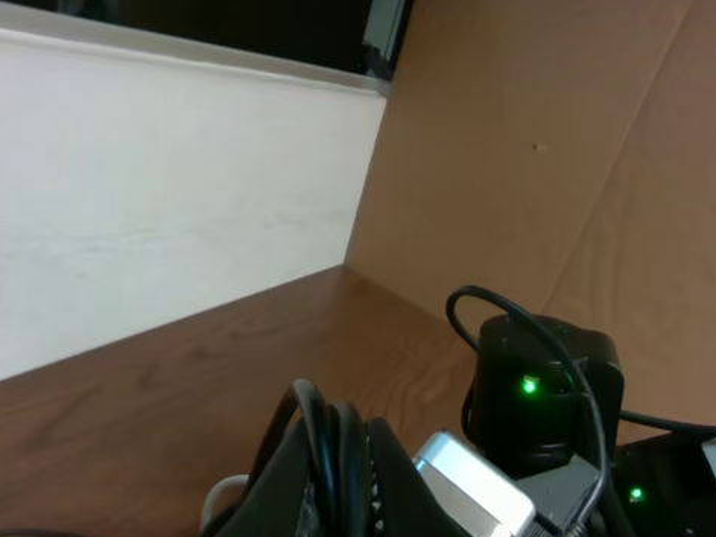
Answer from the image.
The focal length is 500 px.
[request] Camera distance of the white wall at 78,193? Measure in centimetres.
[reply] 51.1 cm
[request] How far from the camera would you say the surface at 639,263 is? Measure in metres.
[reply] 0.771 m
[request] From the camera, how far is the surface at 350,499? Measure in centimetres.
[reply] 7.7 cm
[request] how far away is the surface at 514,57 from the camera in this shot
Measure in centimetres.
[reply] 80.5 cm
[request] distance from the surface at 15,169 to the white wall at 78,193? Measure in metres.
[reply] 0.069 m
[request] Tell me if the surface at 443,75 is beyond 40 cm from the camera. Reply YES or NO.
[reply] YES
